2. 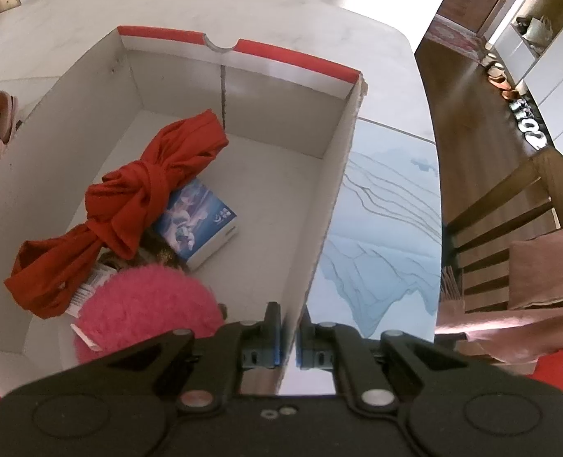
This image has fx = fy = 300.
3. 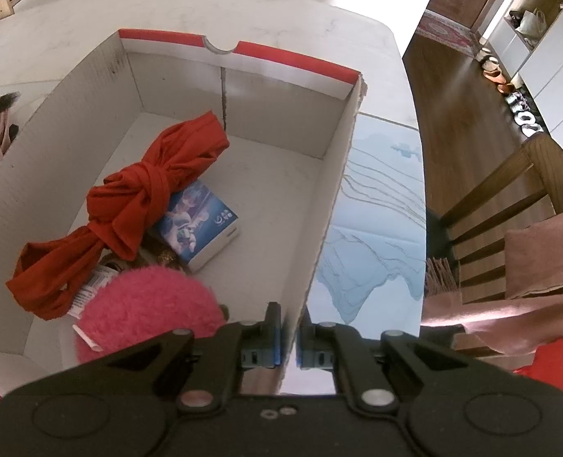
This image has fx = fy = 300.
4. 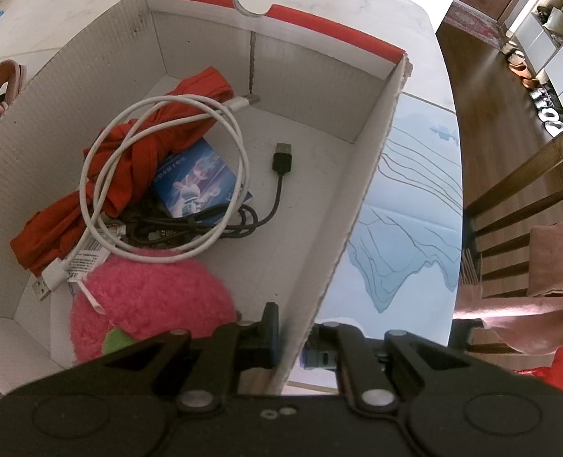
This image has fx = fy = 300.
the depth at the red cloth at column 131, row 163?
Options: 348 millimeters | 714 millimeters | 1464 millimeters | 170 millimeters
170 millimeters
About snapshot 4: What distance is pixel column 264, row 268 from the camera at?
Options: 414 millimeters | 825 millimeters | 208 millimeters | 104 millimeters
208 millimeters
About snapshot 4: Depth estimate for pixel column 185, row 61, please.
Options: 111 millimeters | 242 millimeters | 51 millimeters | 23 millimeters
242 millimeters
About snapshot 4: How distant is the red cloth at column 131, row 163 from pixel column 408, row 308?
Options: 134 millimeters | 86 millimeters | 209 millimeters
209 millimeters
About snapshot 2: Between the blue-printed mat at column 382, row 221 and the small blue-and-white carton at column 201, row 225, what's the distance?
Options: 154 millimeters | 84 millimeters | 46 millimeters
154 millimeters
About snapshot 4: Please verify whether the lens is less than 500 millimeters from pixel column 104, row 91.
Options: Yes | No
Yes
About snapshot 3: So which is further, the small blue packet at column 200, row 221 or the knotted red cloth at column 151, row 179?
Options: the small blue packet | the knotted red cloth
the small blue packet
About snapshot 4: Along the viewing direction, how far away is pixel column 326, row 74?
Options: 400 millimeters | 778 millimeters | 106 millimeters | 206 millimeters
206 millimeters
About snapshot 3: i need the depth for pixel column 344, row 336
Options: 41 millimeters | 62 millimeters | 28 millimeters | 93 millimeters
93 millimeters
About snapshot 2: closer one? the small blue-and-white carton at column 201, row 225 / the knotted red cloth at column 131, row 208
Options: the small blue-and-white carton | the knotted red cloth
the knotted red cloth
